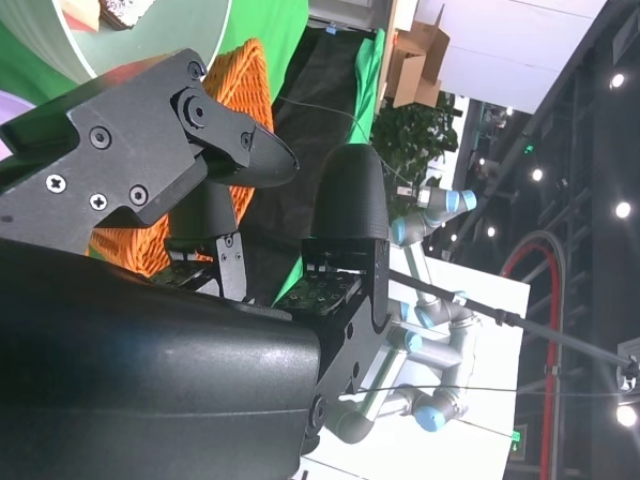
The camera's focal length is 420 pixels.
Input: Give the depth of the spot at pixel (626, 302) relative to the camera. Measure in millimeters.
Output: 2873 mm from the camera.
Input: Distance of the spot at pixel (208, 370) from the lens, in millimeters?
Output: Somewhere near 76 mm.
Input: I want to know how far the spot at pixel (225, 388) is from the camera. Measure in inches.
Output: Looks like 3.1 in.
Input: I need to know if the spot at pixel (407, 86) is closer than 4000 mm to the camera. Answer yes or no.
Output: Yes.
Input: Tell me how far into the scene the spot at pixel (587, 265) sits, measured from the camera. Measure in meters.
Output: Close to 3.541 m.
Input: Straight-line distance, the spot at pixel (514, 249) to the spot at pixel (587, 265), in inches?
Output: About 48.4 in apart.
